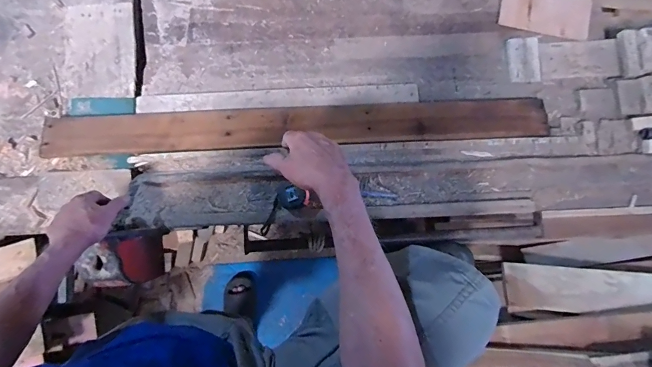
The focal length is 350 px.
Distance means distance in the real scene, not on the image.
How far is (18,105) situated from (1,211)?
0.243 metres

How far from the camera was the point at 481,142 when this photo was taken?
0.770m

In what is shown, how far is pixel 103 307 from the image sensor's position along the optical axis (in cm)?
100.4

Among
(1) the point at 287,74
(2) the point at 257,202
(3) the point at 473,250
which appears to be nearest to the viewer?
(2) the point at 257,202

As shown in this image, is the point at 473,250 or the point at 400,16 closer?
the point at 400,16

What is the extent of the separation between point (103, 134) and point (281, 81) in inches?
15.88

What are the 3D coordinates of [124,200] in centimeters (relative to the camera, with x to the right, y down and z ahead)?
(-37.7, 3.2, 65.7)

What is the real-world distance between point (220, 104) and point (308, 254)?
0.751m

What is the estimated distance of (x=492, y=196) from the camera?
756 mm

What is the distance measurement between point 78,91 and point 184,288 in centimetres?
80.6

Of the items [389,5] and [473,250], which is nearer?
[389,5]

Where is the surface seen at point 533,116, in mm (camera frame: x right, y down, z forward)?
(458, -148, 775)

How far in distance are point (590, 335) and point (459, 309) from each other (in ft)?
1.916

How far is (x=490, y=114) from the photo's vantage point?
0.784 m

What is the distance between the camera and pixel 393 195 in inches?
29.59

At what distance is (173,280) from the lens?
131.4 centimetres

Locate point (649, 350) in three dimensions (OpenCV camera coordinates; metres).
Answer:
(0.658, 0.339, 0.715)

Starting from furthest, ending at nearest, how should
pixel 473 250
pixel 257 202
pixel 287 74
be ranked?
pixel 473 250
pixel 287 74
pixel 257 202

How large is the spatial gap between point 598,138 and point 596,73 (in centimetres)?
16.8

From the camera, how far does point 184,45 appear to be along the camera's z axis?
2.697 ft

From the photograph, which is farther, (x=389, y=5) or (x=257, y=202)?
(x=389, y=5)

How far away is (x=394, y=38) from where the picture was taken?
841 mm

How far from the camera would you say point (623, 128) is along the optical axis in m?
0.777
